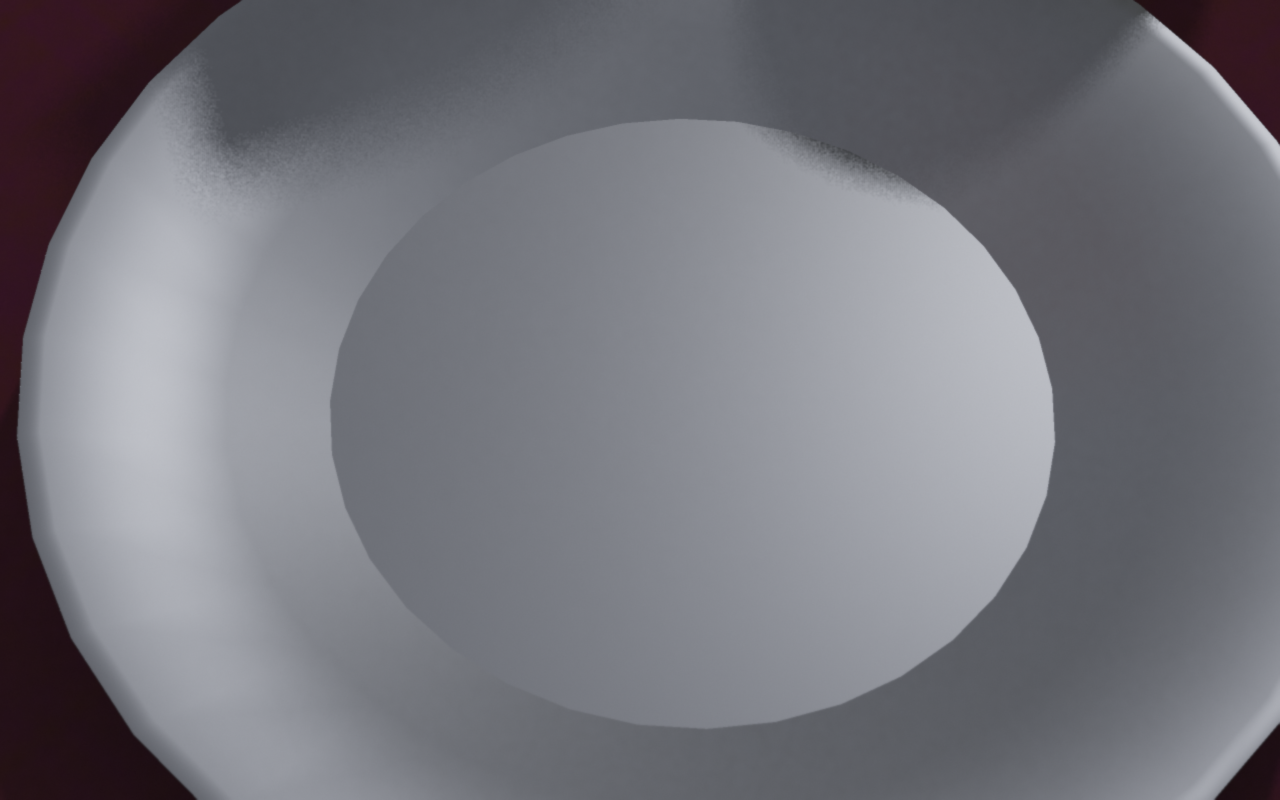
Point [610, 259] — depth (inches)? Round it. Looks like 12 in.
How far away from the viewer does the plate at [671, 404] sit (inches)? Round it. I'd say 12 in.
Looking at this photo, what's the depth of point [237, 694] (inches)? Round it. The camera is 10 in from point [237, 694].
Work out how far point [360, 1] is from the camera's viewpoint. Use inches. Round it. Depth: 13 in.
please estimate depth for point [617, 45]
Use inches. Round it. 13 in from the camera.
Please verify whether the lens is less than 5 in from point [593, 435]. Nope.
